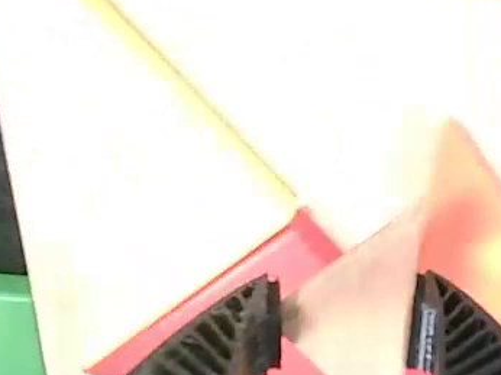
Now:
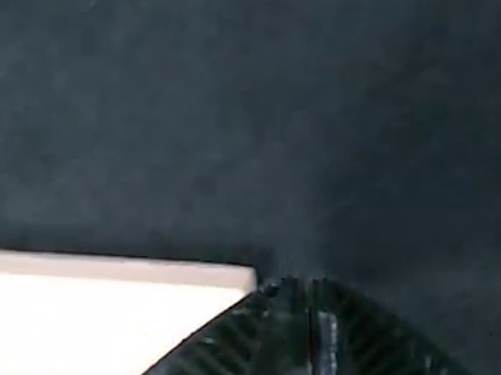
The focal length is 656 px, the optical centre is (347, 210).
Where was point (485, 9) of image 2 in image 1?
out of view
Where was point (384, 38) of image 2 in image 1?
out of view
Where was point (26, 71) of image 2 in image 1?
out of view
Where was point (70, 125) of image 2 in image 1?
out of view
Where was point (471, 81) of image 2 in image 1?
out of view
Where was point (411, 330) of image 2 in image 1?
on the gripper
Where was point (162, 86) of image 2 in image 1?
out of view
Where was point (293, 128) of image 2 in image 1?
out of view
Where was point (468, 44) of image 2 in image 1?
out of view
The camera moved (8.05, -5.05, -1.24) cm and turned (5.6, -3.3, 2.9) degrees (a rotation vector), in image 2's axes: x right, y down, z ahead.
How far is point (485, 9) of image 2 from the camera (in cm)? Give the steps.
In image 1: out of view, so can't triangulate
Depth by eye ≈ 11.0 cm
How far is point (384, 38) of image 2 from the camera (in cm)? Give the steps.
In image 1: out of view, so can't triangulate
Depth by eye ≈ 11.3 cm
